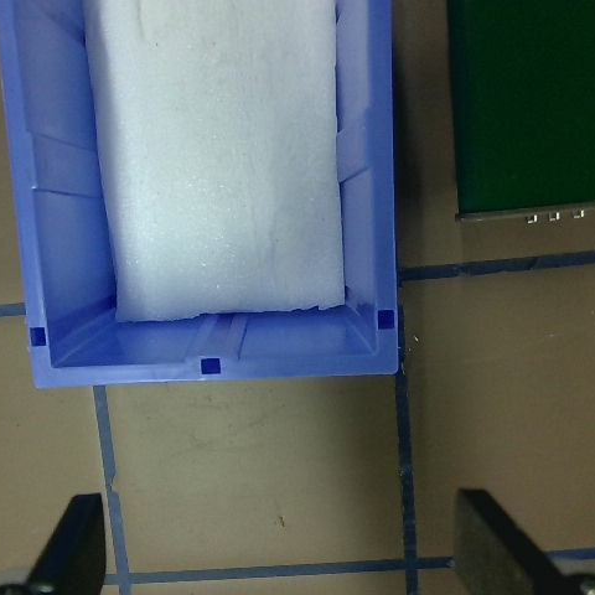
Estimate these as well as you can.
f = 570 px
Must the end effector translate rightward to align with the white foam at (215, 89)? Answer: no
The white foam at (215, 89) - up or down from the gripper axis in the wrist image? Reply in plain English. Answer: Going by the hand-eye camera, the hand must shift toward the white foam at (215, 89) up.
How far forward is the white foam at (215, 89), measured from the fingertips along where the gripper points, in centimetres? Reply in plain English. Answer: Along the tool axis, the white foam at (215, 89) sits beyond the tool tip by 25.5 cm.
